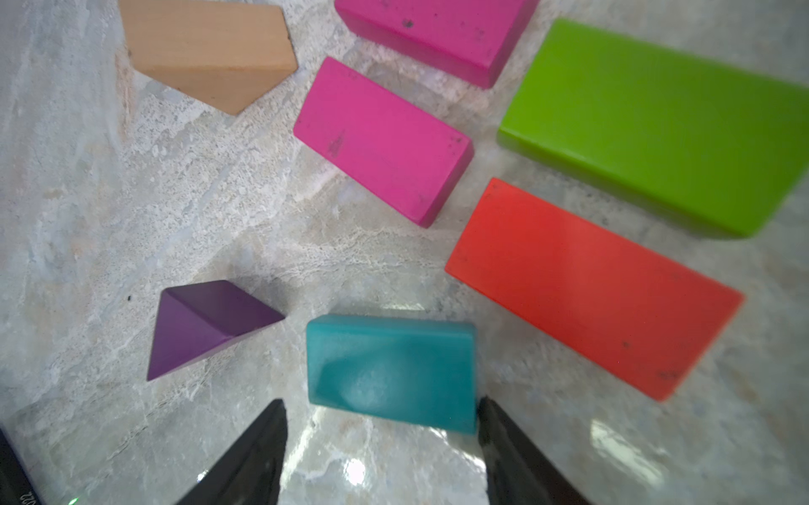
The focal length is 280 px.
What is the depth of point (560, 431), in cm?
9.0
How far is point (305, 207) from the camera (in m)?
0.123
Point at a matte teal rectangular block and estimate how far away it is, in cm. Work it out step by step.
Pixel: (394, 369)
Edge pixels: (308, 367), (475, 378)
Size in the image = √((475 − 308)² + (378 − 367)²) = 167 px
Physical size ≈ 5.9 cm
Distance from the camera = focal length × physical size / size in the image = 280 × 5.9 / 167 = 9.9 cm
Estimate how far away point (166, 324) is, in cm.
11.4
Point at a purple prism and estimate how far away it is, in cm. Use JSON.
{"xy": [209, 314], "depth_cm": 11.0}
